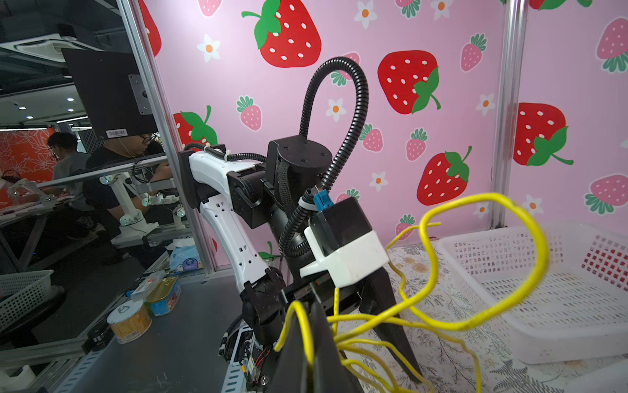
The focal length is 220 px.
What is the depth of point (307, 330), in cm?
7.4
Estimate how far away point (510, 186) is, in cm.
72.3
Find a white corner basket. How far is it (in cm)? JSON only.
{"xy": [563, 313], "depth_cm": 43.0}
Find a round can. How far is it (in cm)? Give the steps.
Position in the image: (129, 321)
Edges: (121, 304), (138, 337)
Apparent size = sqrt((138 - 121)^2 + (337 - 304)^2) = 37 px
Real size ≈ 9.0 cm
Distance from the camera = focal length * real size / apparent size = 220 * 9.0 / 37 = 53.5 cm
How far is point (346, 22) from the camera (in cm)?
60.7
